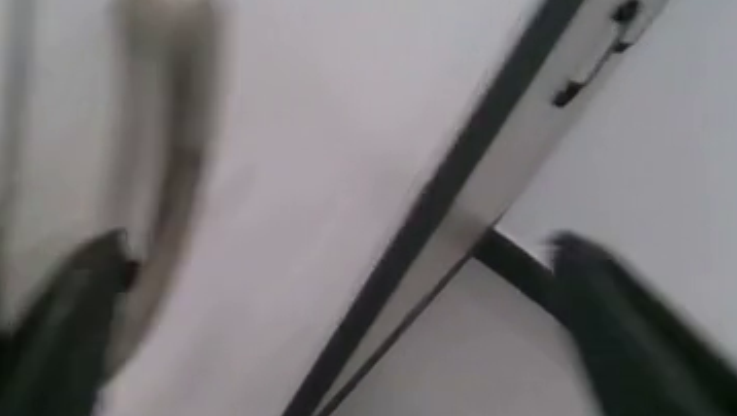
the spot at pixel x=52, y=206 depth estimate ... 138 millimeters.
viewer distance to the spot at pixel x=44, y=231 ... 139 millimeters.
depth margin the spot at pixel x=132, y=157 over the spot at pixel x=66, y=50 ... 37 millimeters.
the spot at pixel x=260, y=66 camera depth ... 194 millimeters.
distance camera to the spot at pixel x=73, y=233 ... 149 millimeters.
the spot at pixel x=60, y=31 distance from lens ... 116 millimeters.
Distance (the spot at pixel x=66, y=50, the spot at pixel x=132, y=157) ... 40 millimeters.
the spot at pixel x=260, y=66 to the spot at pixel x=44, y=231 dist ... 81 millimeters.
